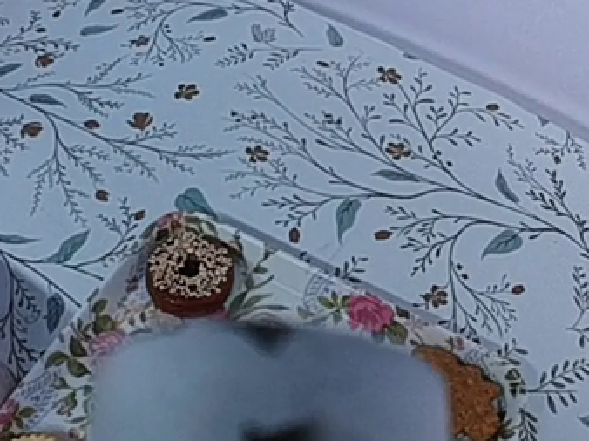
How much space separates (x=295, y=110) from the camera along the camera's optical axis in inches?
15.32

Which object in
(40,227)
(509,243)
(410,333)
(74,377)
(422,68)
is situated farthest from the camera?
(422,68)

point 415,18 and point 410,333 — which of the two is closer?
point 410,333

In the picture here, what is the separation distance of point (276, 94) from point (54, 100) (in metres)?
0.153

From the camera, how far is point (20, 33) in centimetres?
42.3

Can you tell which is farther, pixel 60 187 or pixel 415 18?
pixel 415 18

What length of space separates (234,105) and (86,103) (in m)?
0.101

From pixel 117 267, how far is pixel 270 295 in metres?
0.079

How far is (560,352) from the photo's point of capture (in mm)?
297

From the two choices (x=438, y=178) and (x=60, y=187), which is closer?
(x=60, y=187)

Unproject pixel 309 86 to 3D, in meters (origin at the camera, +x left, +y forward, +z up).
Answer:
(-0.011, 0.405, 0.093)

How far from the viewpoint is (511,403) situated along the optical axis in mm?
267

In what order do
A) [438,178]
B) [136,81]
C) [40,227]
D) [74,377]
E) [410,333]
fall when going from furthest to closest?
1. [136,81]
2. [438,178]
3. [40,227]
4. [410,333]
5. [74,377]

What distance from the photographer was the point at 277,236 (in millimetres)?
328

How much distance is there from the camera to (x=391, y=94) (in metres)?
0.407

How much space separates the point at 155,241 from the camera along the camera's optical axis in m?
0.306

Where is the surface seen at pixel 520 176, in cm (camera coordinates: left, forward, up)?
(-14.9, 37.3, 2.8)

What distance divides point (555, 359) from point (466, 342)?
5.8cm

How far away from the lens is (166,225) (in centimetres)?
30.8

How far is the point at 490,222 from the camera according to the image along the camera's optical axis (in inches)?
13.69

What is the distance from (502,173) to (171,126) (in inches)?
8.54

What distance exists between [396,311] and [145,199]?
15.5cm

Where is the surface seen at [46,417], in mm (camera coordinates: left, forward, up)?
(115, 251, -93)
